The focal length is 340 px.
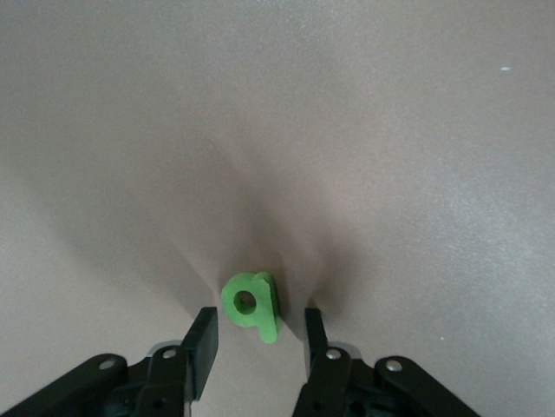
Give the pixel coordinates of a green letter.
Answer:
(252,304)

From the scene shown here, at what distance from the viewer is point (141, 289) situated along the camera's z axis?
0.537 ft

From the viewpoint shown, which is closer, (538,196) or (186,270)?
(538,196)

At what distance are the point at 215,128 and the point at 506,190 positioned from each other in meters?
0.117

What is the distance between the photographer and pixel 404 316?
14.6 centimetres

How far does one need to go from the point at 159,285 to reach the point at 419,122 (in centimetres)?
13.5

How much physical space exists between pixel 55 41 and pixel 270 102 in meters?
0.096

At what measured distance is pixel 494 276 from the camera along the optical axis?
0.446 feet

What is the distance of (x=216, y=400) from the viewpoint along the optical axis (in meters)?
0.172

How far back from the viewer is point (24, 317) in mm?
179

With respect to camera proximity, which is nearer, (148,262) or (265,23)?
(265,23)

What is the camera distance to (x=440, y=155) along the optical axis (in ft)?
0.422

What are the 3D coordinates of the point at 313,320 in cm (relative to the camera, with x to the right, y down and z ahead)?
(1.4, 4.7, 14.6)

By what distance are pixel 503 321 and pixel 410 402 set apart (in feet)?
0.244

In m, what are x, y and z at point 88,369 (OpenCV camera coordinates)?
(-0.061, 0.050, 0.106)

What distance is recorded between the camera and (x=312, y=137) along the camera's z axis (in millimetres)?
135

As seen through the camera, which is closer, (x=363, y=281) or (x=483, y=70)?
(x=483, y=70)

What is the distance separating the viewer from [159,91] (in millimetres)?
139
